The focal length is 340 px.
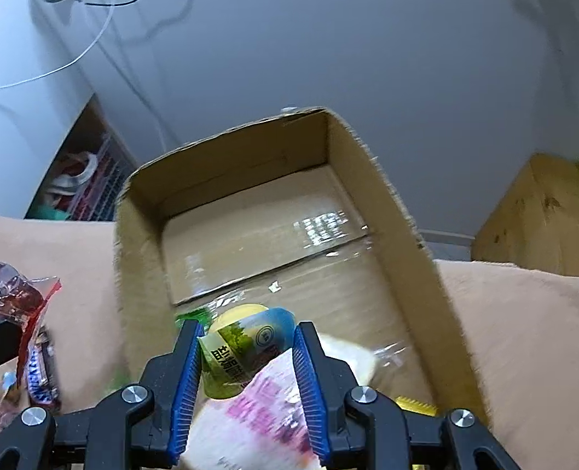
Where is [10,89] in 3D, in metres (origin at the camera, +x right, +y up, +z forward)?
(-0.470, 0.263, 0.392)

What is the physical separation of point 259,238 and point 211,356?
0.151 meters

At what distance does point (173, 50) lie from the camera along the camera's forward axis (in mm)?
518

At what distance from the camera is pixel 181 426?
0.240 feet

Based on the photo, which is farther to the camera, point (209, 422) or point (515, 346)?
point (515, 346)

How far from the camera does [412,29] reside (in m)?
0.424

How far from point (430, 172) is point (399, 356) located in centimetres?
61.3

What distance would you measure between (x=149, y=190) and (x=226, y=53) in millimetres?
400

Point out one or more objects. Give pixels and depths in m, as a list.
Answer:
- small yellow-green cup snack (245, 346): 0.106 m
- chocolate bar (43, 376): 0.202 m
- open cardboard box (407, 223): 0.186 m

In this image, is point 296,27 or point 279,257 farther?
point 296,27

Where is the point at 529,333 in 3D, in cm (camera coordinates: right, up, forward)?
(18.7, -7.1, 20.2)

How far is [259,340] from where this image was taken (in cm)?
10.8

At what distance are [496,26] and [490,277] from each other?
414 millimetres

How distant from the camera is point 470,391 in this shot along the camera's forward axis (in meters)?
0.147

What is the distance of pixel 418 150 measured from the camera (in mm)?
659

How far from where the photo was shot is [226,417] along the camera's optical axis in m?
0.146

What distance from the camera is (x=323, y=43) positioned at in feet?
1.582

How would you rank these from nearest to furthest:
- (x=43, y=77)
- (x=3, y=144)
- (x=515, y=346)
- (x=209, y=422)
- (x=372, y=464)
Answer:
(x=372, y=464) < (x=209, y=422) < (x=515, y=346) < (x=3, y=144) < (x=43, y=77)
